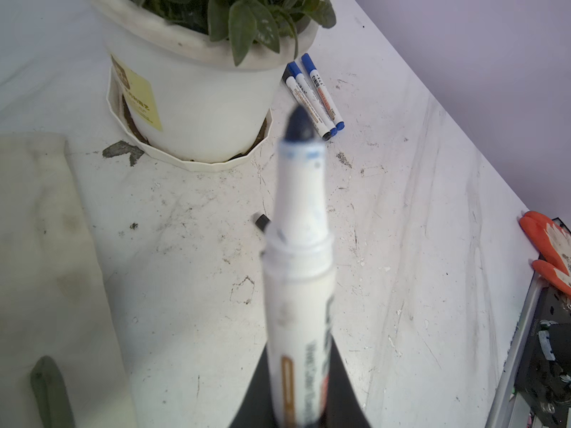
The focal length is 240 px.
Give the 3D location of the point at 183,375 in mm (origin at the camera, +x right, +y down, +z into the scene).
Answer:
(-76, 114, 190)

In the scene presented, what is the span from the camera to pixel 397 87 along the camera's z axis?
464 millimetres

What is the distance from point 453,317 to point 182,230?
0.332 metres

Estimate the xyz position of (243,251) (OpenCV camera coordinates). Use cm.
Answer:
(-4.0, 3.4, 24.1)

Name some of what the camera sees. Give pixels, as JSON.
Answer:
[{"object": "pen", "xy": [299, 282]}, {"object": "black cap", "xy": [262, 222]}]

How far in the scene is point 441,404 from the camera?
0.802 ft

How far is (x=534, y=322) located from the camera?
332mm

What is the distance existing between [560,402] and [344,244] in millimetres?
323

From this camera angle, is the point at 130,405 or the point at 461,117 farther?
the point at 461,117

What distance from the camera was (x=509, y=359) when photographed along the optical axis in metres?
0.298

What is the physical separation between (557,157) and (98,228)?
741 mm

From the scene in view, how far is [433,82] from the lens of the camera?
0.532 m

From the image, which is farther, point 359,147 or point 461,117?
point 461,117

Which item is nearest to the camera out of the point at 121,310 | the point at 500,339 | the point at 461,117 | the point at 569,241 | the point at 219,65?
the point at 219,65

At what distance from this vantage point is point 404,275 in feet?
0.959

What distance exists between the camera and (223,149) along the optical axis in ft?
0.780

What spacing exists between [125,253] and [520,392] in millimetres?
465

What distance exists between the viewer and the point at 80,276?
179 mm
